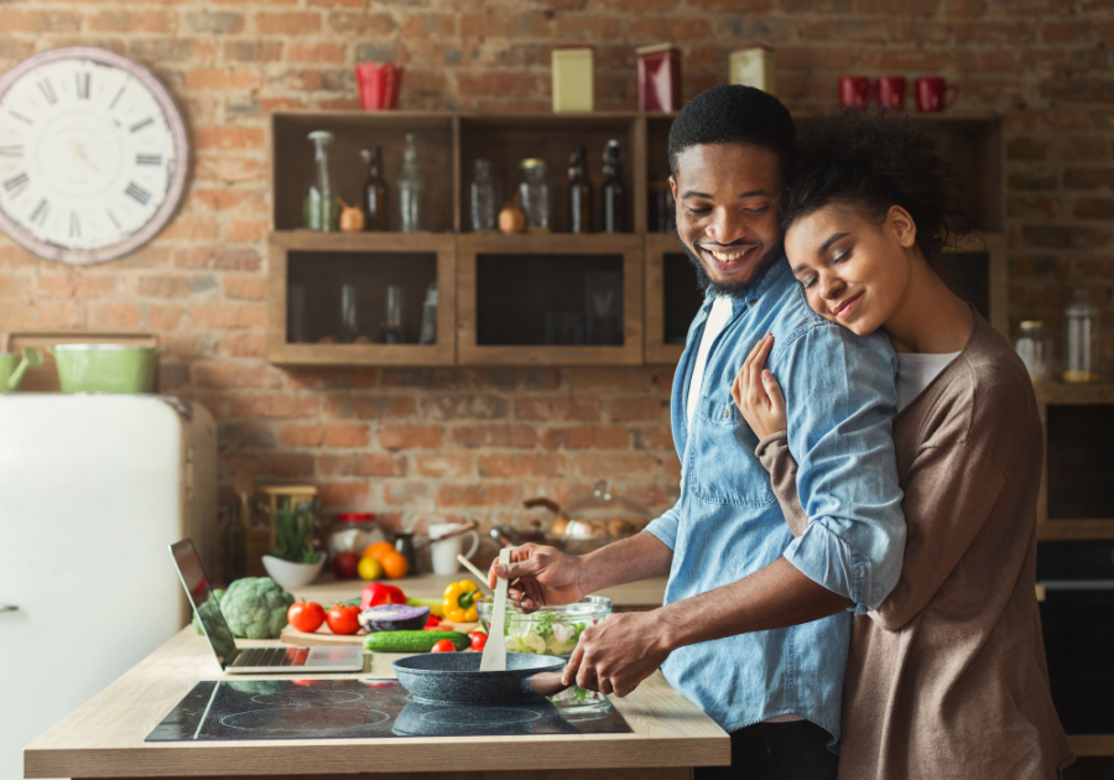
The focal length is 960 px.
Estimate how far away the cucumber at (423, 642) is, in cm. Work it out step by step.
Edges: (364, 641), (470, 641)
Actual span: about 20.2 cm
Span in the image = 470 - 364 = 106 px
Distance from the camera = focal length * actual span / span in the image = 960 * 20.2 / 106 = 182.9 cm
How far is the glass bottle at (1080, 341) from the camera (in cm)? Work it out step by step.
Edges: (1080, 288), (1080, 382)
Actual span: about 30.1 cm
Span in the image = 382 - 288 = 94 px
Distance from the camera = focal length * actual span / span in the image = 960 * 30.1 / 94 = 307.4 cm
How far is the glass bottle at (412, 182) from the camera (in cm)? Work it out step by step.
Edges: (410, 132), (410, 232)
Actual span: about 30.8 cm
Span in the image = 232 - 132 = 100 px
Distance from the camera = focal length * actual span / span in the image = 960 * 30.8 / 100 = 295.7 cm
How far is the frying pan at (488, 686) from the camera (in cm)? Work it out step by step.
Edges: (393, 668), (562, 668)
Actual span: about 24.0 cm
Span in the image = 562 - 393 = 169 px
Distance from the camera = focal length * actual span / span in the image = 960 * 24.0 / 169 = 136.3 cm
